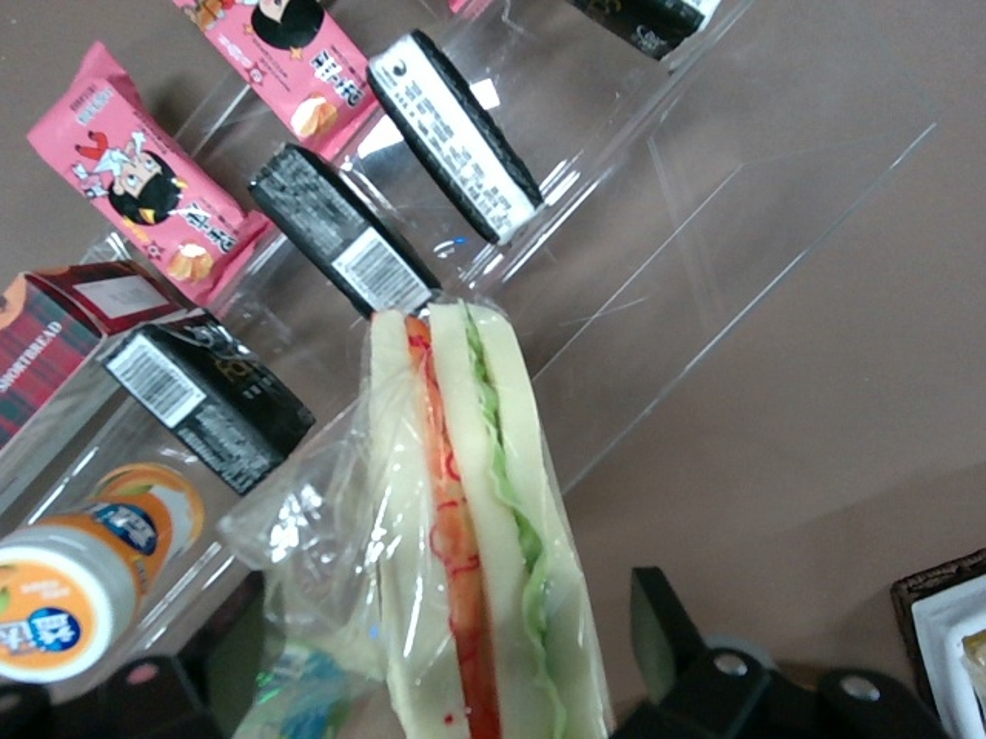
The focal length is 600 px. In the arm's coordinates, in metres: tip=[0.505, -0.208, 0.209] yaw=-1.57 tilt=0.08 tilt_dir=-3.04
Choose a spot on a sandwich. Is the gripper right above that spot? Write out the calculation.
Sandwich: pixel (487, 630)
Spot straight below the gripper: (462, 574)
Error right in the image ~ 0.006 m
Error up in the image ~ -0.012 m
Image right, in the arm's axes = (cos(yaw), sin(yaw)) = (cos(-1.57), sin(-1.57)) = (0.001, -1.000)
Image up, in the arm's axes = (-sin(yaw), cos(yaw)) = (1.000, 0.001)
Move = error right * image right + error up * image up = 0.006 * (0.001, -1.000) + (-0.012) * (1.000, 0.001) = (-0.012, -0.006) m
Goal = tip + move = (0.505, -0.208) + (-0.012, -0.006) = (0.493, -0.214) m
Distance to move = sqrt((-0.012)**2 + (-0.006)**2) = 0.013 m
Lined up (within 0.02 m)? 0.013 < 0.02, so yes
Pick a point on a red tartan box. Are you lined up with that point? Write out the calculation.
Red tartan box: pixel (59, 314)
Spot straight below the gripper: (462, 574)
Error right in the image ~ -0.171 m
Error up in the image ~ 0.060 m
Image right, in the arm's axes = (cos(yaw), sin(yaw)) = (cos(-1.57), sin(-1.57)) = (0.001, -1.000)
Image up, in the arm's axes = (-sin(yaw), cos(yaw)) = (1.000, 0.001)
Move = error right * image right + error up * image up = -0.171 * (0.001, -1.000) + 0.060 * (1.000, 0.001) = (0.060, 0.171) m
Goal = tip + move = (0.505, -0.208) + (0.060, 0.171) = (0.565, -0.037) m
Distance to move = sqrt(0.060**2 + 0.171**2) = 0.181 m
Lined up (within 0.02 m)? 0.181 >= 0.02, so no
